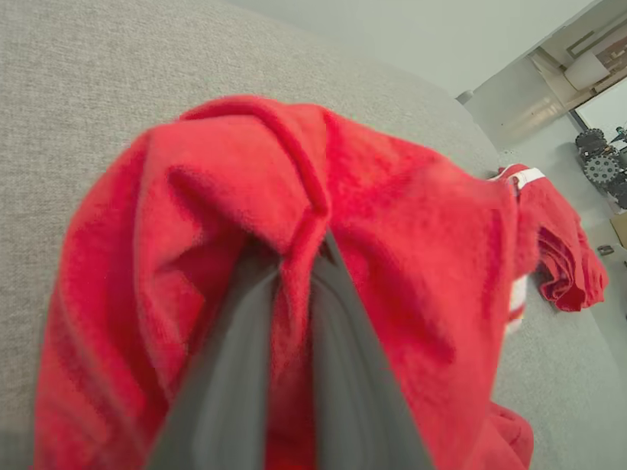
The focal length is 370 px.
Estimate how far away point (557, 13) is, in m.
0.872
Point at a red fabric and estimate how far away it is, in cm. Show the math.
Location: (573, 272)
Edge pixels: (530, 181), (584, 308)
Span in the image = sqrt((584 - 530)**2 + (308 - 181)**2) = 138 px
Physical span ~ 12.8 cm
Distance from the camera = focal length * physical span / span in the image = 370 * 12.8 / 138 = 34.3 cm
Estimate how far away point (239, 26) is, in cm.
29.7
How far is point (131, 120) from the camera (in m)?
0.176
